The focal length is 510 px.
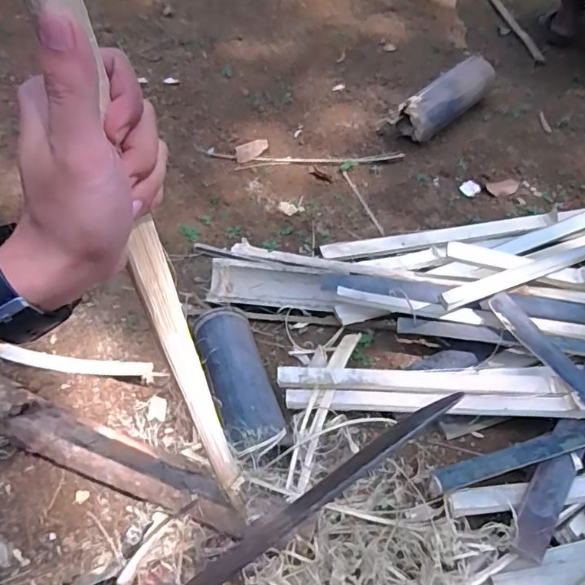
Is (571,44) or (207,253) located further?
(571,44)

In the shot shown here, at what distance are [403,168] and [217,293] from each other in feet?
1.863

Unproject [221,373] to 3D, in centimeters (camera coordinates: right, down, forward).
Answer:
(-10.6, 12.2, 76.7)

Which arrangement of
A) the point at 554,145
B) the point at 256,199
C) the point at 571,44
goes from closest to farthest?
the point at 256,199 < the point at 554,145 < the point at 571,44

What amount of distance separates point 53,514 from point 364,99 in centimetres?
115.0

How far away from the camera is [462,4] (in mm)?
1726

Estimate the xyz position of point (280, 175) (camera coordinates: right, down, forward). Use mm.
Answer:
(-26, -263, 1147)

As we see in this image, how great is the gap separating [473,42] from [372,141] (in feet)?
1.969

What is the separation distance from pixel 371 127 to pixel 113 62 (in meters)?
1.108

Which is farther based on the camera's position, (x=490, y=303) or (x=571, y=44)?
(x=571, y=44)

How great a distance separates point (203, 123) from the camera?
126.4cm

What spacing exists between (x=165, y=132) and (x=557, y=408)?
102.4cm

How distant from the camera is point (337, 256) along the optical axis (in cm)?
96.8

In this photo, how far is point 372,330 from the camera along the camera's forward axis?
34.55 inches

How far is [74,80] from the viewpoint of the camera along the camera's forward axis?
20.7 cm

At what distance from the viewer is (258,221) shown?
1.057m

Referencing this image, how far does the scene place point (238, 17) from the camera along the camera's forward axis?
1.613m

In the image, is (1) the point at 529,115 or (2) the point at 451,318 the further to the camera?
(1) the point at 529,115

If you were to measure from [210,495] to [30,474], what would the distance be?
0.842 ft

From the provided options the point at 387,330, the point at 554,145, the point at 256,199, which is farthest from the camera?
the point at 554,145

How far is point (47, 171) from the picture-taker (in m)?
0.226

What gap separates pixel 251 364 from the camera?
2.508ft

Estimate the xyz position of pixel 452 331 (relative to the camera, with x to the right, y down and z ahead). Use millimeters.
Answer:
(254, 63, 788)
